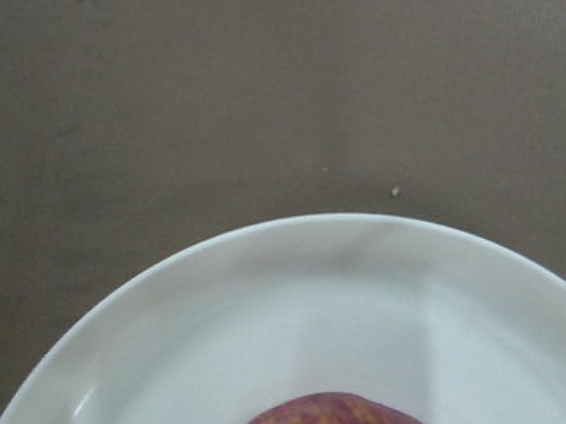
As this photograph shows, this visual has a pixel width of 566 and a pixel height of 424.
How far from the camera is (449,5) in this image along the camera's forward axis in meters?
0.19

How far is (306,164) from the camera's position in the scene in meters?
0.18

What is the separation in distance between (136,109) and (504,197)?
0.10m

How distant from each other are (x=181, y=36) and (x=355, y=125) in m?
0.05

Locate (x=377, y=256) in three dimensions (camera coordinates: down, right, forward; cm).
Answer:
(1.1, 2.4, 17.0)

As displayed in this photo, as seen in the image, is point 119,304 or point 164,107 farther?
point 164,107

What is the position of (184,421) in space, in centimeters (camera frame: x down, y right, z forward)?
(5.2, -2.5, 16.9)

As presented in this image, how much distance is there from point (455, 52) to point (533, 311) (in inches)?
2.92

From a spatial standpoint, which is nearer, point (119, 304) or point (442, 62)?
point (119, 304)

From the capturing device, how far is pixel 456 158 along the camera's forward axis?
0.615 ft

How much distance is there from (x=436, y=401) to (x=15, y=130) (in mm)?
132

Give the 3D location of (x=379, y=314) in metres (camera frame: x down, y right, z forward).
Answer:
(0.026, 0.025, 0.175)

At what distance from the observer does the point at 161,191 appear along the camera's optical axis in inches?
7.15

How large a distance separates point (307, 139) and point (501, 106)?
5.6 centimetres

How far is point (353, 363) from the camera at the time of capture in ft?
0.57

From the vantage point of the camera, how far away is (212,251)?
0.16 metres

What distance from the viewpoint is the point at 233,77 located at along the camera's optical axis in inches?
7.33

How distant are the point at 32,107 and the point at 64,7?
3.0 centimetres

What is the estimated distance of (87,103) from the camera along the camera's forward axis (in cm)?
18.3

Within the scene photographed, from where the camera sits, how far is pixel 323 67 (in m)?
0.19

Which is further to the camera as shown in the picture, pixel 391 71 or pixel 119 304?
pixel 391 71
